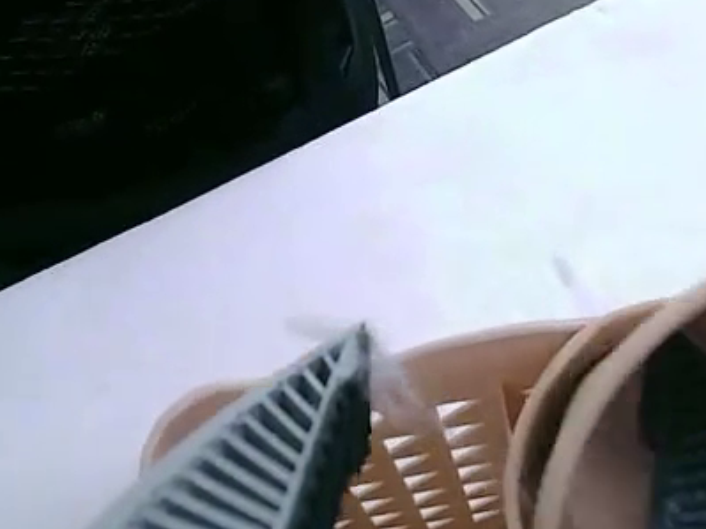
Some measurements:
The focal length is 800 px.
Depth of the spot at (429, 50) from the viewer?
123.1 cm
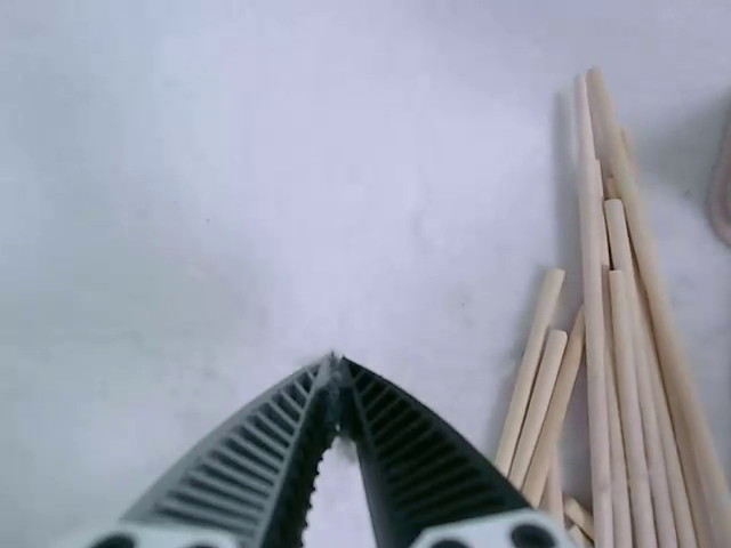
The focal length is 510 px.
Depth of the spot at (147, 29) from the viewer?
18.9 cm
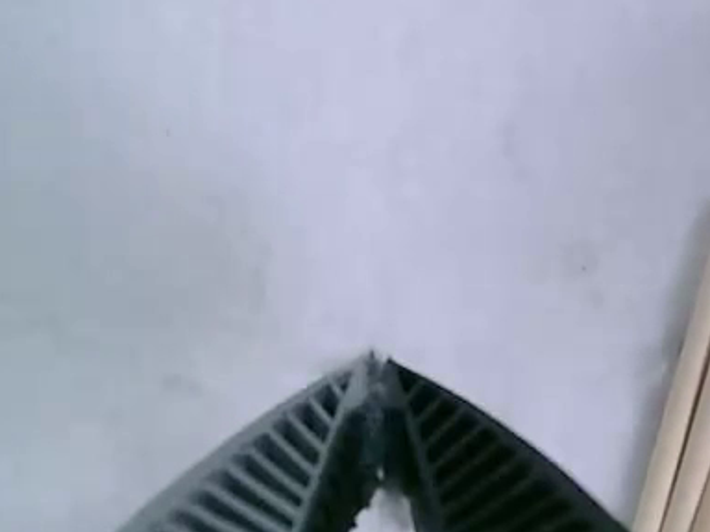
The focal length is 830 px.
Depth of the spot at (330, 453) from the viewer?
11.1 cm
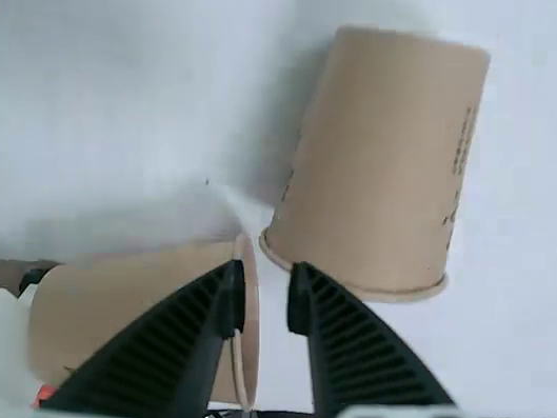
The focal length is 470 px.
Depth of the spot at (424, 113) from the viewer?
15.7 cm
